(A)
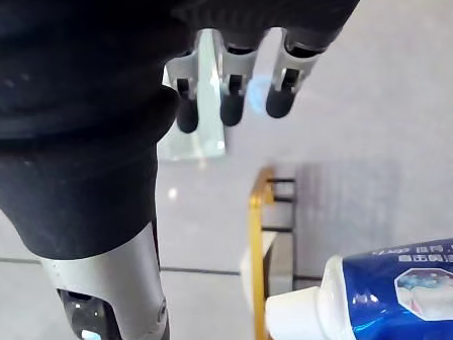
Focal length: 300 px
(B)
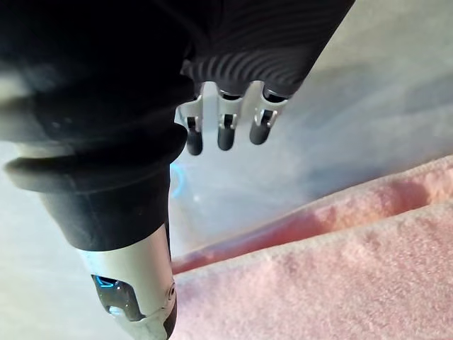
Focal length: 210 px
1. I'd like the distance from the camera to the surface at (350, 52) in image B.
17.8 cm
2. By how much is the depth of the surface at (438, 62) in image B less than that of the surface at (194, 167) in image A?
32.8 cm
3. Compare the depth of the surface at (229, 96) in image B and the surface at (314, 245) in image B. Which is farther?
The surface at (314, 245) in image B
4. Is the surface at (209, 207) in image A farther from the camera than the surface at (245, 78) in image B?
Yes
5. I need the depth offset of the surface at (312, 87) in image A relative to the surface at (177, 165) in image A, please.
-9.9 cm
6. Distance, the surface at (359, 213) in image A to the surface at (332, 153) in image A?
10.1 cm
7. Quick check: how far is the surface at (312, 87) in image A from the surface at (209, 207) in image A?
25.0 cm
